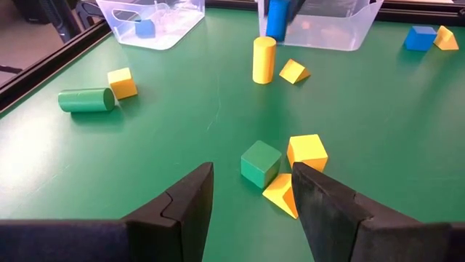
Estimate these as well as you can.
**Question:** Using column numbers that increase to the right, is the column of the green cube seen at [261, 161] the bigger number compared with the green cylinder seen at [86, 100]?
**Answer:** yes

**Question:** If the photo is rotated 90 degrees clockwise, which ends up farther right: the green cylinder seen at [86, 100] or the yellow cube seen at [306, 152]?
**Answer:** the green cylinder

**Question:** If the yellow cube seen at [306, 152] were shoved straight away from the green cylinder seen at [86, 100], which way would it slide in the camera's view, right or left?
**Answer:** right

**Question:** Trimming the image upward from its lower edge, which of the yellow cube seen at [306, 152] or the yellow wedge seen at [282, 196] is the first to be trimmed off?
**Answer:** the yellow wedge

